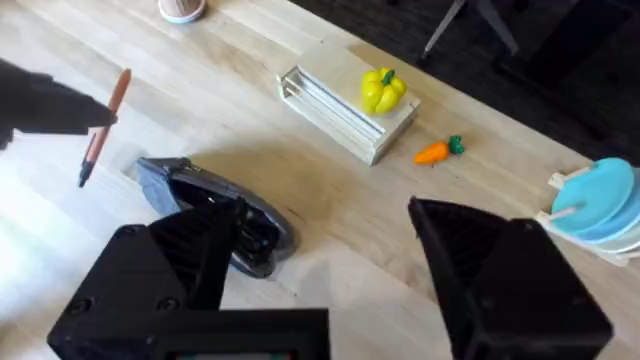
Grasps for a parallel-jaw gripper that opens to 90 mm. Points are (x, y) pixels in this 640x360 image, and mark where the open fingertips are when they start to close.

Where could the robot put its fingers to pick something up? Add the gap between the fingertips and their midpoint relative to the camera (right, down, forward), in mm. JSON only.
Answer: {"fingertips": [[422, 142], [432, 170]], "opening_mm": 46, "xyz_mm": [156, -28, 554]}

